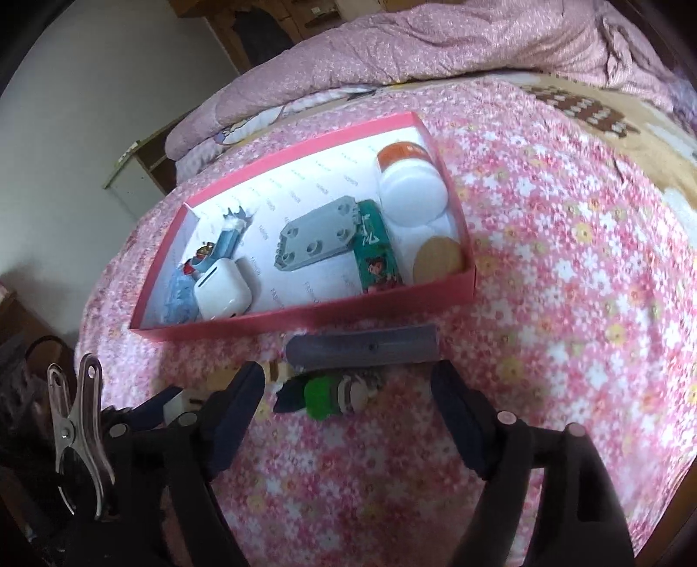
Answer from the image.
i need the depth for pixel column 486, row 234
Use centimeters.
14.7 centimeters
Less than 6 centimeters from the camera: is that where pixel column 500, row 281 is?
No
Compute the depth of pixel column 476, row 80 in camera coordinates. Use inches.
13.7 inches
